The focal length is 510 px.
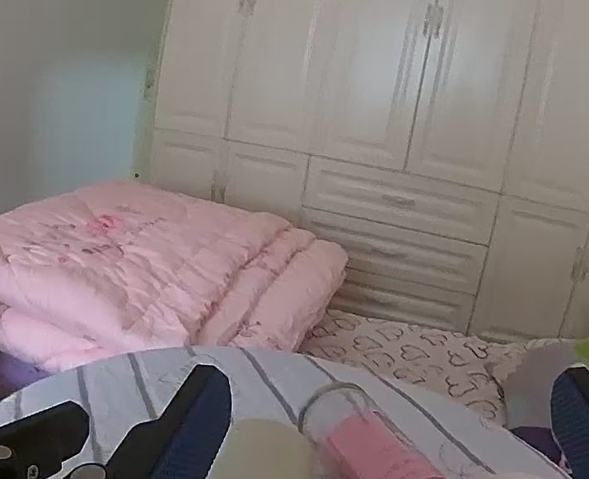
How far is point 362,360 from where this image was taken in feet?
4.586

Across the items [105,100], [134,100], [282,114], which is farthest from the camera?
[134,100]

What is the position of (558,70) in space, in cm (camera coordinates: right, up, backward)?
(98.2, 65.7, -167.5)

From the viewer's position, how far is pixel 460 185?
1895 mm

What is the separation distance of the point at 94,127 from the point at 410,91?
7.028ft

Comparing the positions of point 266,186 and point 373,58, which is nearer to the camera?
point 373,58

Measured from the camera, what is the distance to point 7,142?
2.479 metres

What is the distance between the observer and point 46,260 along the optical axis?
1.045 meters

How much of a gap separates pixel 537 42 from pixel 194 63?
143.1 cm

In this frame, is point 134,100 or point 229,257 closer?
point 229,257

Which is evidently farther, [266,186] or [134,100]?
[134,100]

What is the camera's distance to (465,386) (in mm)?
1292

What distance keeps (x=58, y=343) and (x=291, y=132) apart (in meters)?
1.365

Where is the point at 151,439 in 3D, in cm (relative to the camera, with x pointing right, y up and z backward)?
(-2.8, -3.7, -8.9)

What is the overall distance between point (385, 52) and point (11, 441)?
1.975m

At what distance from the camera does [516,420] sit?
1.090 metres

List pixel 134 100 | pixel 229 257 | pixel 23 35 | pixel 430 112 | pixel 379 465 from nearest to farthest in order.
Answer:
1. pixel 379 465
2. pixel 229 257
3. pixel 430 112
4. pixel 23 35
5. pixel 134 100

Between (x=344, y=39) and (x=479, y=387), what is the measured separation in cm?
139.3

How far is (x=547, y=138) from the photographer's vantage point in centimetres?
174.6

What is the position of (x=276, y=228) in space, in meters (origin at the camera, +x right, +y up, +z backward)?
(-0.058, 0.034, -1.628)

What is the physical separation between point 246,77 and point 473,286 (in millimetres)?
1275

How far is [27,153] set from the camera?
8.663 ft

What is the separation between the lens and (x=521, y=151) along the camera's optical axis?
5.873 feet
